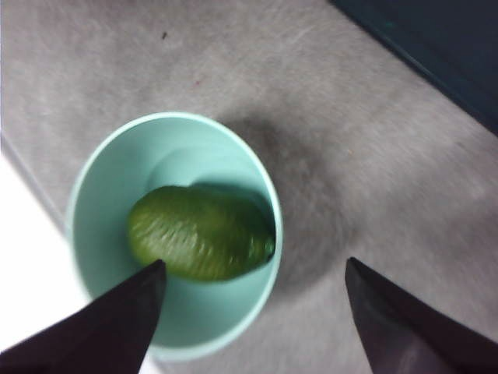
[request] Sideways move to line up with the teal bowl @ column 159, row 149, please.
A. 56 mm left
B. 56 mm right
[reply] A.
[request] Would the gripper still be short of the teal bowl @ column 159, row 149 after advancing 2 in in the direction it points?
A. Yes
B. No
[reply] A.
